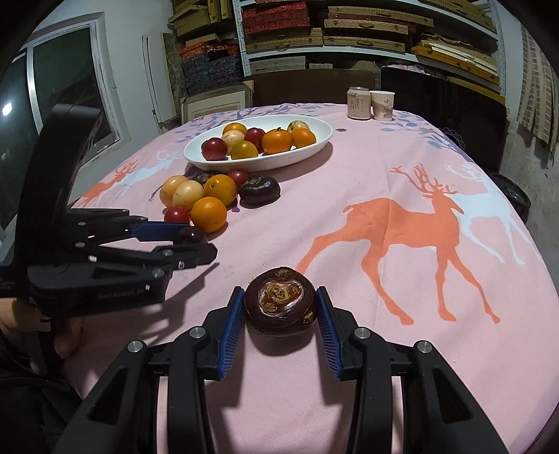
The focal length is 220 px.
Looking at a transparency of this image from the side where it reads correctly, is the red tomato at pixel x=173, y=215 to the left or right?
left
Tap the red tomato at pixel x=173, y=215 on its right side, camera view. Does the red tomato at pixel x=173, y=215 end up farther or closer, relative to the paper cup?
farther
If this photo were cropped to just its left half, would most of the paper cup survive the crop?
no
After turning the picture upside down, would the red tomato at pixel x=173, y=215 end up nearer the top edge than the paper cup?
yes
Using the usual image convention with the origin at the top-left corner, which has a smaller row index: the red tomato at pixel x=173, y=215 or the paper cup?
the paper cup
